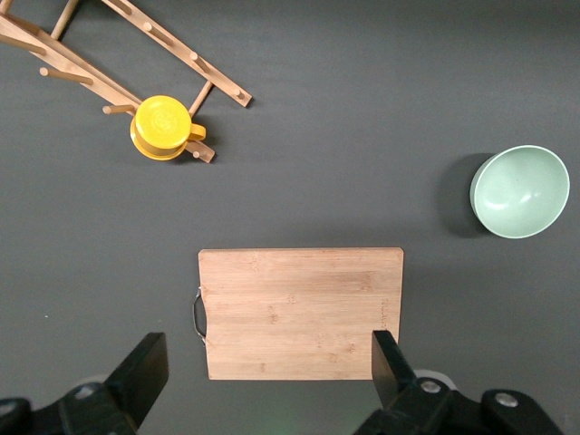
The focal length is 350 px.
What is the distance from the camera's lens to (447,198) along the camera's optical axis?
55.3cm

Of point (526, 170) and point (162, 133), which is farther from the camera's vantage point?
point (526, 170)

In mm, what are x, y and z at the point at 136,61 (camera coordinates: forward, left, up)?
(516, 232, 238)

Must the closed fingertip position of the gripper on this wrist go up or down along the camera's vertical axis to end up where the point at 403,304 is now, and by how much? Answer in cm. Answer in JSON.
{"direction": "down", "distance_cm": 7.8}

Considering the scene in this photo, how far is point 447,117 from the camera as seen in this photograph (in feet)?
1.730

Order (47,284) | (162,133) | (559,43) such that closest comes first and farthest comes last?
(162,133)
(559,43)
(47,284)

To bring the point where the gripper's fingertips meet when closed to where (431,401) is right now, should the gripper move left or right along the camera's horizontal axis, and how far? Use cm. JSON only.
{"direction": "right", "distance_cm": 5.0}

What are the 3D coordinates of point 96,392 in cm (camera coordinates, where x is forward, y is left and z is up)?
(10.4, 5.9, -5.1)

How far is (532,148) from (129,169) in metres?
0.599

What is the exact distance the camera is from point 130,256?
0.583 meters

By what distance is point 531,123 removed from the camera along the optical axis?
1.729 feet

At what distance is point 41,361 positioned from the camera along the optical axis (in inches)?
24.76

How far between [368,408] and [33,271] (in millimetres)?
636

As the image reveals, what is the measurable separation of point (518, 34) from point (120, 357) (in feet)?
2.710

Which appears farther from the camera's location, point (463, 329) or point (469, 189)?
point (463, 329)

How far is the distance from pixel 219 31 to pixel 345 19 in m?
0.182

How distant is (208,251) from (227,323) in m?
0.129

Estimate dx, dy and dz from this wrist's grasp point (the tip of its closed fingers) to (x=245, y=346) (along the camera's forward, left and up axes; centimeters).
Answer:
(44.1, 7.2, -15.4)

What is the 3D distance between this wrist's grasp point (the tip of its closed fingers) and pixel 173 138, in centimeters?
35.1

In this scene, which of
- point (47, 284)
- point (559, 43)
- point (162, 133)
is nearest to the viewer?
point (162, 133)

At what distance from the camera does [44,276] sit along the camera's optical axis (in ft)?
1.948

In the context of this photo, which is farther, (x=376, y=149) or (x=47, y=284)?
(x=47, y=284)

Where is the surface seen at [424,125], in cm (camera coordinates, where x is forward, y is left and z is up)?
(53.0, -20.0, 14.5)

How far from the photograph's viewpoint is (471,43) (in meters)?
0.505

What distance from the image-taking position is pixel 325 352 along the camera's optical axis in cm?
60.6

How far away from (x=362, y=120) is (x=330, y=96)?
59 mm

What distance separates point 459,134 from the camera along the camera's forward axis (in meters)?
0.532
